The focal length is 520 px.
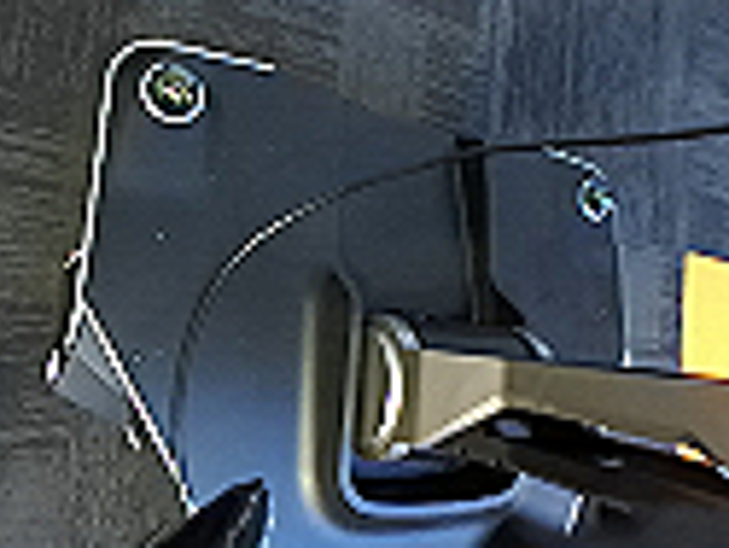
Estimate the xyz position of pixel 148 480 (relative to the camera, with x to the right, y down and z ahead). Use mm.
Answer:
(-289, 278, 674)

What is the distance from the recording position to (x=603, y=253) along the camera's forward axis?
71.0 centimetres

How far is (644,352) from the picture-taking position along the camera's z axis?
116.8cm

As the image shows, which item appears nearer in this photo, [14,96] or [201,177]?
[201,177]

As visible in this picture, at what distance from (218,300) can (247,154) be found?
0.141 meters

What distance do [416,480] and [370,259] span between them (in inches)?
9.14

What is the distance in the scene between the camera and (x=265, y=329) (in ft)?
1.495

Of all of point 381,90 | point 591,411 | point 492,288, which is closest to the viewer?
point 591,411

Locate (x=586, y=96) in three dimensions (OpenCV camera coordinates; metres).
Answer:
(0.461, -0.371, 1.131)

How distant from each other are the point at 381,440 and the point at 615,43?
1.123 metres

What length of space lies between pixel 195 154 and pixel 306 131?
11.7 cm

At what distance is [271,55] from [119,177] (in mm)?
459

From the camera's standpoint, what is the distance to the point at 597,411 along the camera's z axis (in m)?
0.287

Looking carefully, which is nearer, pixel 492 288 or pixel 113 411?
pixel 113 411

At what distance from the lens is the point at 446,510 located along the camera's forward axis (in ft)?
1.594

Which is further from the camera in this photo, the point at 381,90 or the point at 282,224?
the point at 381,90

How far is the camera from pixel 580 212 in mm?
701

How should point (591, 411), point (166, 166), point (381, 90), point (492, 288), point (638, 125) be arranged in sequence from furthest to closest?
point (638, 125) > point (381, 90) > point (492, 288) > point (166, 166) > point (591, 411)

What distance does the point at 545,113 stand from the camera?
107.0cm

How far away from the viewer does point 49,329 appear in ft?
2.056

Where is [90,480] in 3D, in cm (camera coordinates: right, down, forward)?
(-35.2, 26.6, 64.0)

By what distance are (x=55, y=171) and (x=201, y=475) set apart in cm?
45.8

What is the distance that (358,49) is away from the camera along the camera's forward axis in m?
0.873
